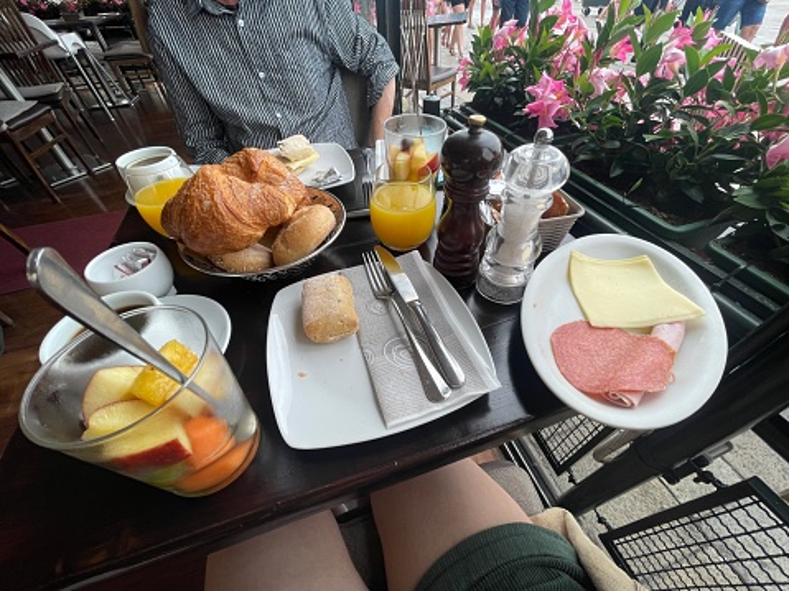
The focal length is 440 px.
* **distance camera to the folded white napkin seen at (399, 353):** 37.6 cm
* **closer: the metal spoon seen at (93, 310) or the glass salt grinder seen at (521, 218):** the metal spoon
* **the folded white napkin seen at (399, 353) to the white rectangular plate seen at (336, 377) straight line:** 5.7 cm
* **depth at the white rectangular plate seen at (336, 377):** 36.5 cm
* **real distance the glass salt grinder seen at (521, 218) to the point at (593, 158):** 22.9 cm
